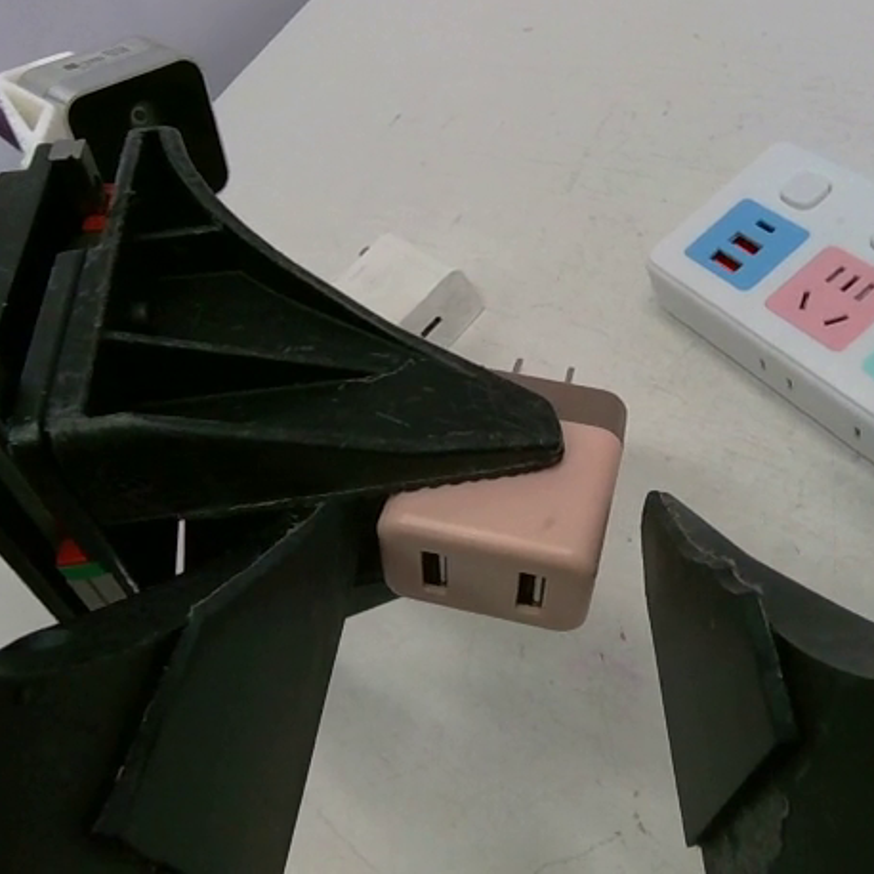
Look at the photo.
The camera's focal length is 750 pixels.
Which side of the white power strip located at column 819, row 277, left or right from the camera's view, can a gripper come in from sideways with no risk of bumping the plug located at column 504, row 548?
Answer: right
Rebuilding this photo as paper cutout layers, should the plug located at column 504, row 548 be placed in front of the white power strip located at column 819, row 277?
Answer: yes
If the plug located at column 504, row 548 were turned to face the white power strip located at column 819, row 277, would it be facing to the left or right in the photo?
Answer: right
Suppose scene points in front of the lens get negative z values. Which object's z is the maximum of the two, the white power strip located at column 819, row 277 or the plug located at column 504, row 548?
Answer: the plug
